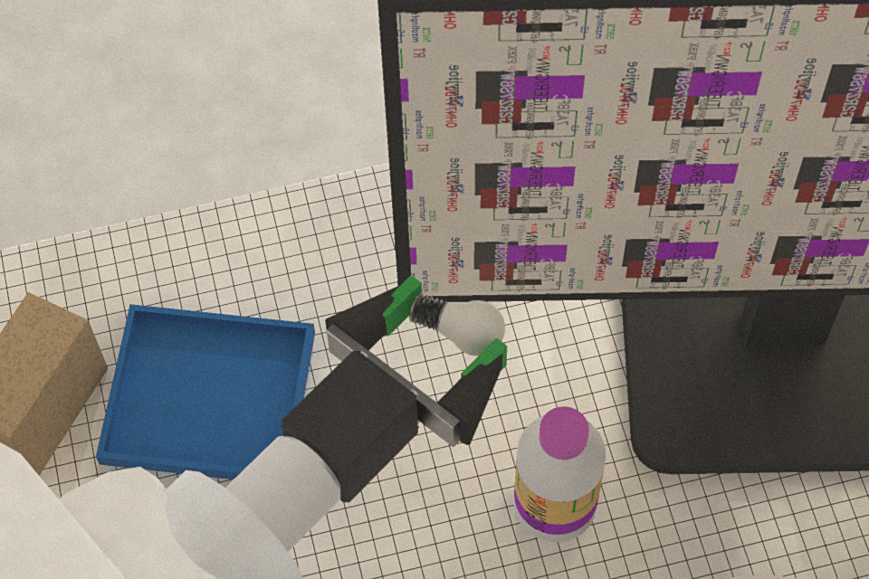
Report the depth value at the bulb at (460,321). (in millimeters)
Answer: 951
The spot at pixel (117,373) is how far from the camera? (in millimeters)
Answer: 1265
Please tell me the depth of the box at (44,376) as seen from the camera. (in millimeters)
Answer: 1194
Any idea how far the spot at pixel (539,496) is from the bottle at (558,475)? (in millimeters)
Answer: 28
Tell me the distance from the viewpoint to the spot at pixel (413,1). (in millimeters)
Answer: 897
